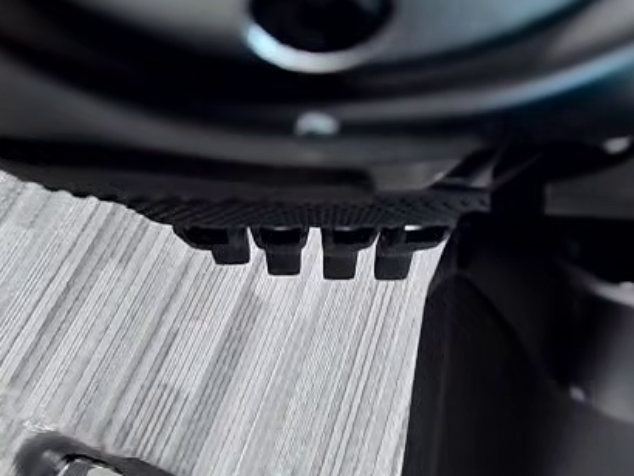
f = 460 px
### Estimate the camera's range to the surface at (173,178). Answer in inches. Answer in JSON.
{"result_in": 2.5}

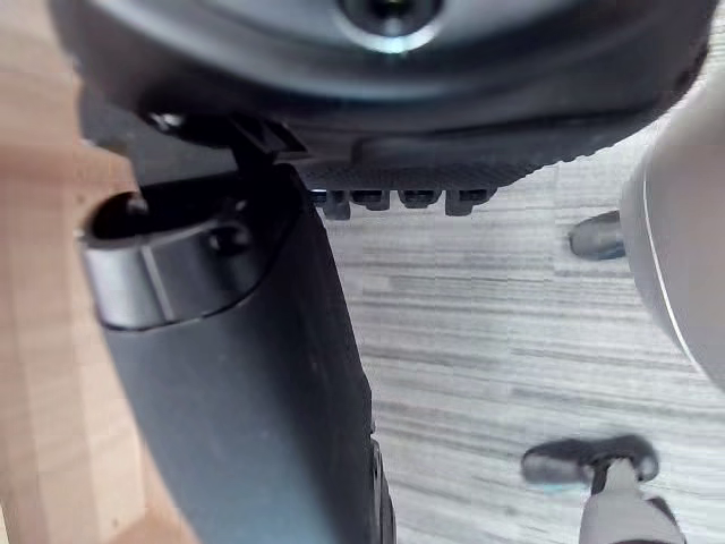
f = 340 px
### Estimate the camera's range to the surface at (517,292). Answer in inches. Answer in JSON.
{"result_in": 21.1}

